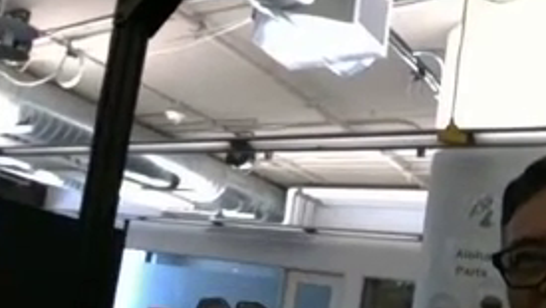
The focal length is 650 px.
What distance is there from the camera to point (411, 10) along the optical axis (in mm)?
3358

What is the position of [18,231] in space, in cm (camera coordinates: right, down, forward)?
(-103.9, 31.2, 250.0)

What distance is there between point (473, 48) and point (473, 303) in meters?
1.047

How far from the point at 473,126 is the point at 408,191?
9.632 feet

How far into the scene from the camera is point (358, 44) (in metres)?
2.855

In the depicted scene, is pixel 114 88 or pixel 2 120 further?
pixel 2 120

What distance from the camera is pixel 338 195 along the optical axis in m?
5.719

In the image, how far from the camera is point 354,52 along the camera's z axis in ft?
9.632

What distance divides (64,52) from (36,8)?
0.554m

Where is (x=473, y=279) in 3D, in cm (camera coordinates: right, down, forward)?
(84.0, 53.8, 283.8)

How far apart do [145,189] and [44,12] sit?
2.073 m

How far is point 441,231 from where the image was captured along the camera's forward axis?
2989 millimetres

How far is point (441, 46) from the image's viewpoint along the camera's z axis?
3.662 metres

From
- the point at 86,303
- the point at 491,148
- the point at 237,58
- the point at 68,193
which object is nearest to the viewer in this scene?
the point at 86,303

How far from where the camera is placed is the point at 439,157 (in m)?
3.090

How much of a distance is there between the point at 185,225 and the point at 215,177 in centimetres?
57.5

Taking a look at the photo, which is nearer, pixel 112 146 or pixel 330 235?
pixel 112 146

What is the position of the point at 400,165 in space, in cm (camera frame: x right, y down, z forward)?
(95.7, 10.5, 518.2)

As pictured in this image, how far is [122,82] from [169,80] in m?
3.886

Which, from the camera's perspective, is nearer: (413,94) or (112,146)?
(112,146)

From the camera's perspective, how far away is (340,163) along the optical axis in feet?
17.423

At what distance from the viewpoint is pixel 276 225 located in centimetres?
565.1

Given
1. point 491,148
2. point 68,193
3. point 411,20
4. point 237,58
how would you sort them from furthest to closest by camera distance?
1. point 68,193
2. point 237,58
3. point 411,20
4. point 491,148
